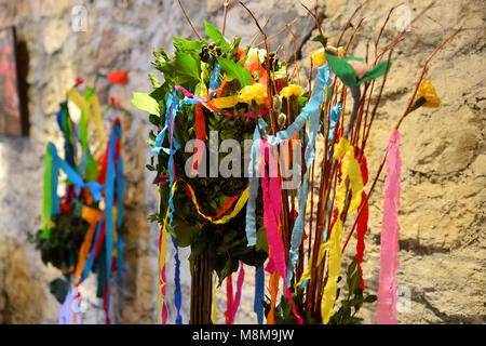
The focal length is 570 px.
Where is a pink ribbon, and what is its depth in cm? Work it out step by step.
Pixel: (389, 236)
Endpoints: (387, 322), (395, 130)
Span in pixels = sqrt((395 - 387)^2 + (322 - 130)^2) = 192 px
Real span: about 28.3 cm
Depth = focal length * real span / span in pixels = 570 * 28.3 / 192 = 84.0 cm
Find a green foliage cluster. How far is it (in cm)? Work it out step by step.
Pixel: (227, 128)
Endpoints: (190, 41), (220, 281)
Span in pixels = sqrt((220 - 190)^2 + (281 - 41)^2) = 242 px
Real span: about 41.8 cm
Depth = focal length * real span / span in pixels = 570 * 41.8 / 242 = 98.5 cm
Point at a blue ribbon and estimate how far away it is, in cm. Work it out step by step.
Pixel: (308, 158)
Endpoints: (288, 285), (323, 65)
Span in pixels = sqrt((323 - 288)^2 + (285 - 65)^2) = 223 px
Real span: about 33.3 cm
Depth = focal length * real span / span in pixels = 570 * 33.3 / 223 = 85.1 cm
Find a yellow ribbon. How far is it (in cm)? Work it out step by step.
Pixel: (338, 226)
Endpoints: (323, 323), (347, 140)
Span in pixels = sqrt((347 - 323)^2 + (323 - 140)^2) = 185 px
Real span: about 27.2 cm
Depth = focal length * real span / span in pixels = 570 * 27.2 / 185 = 83.8 cm
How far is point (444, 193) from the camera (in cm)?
103.7
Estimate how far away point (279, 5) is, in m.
1.288
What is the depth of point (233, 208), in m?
0.969
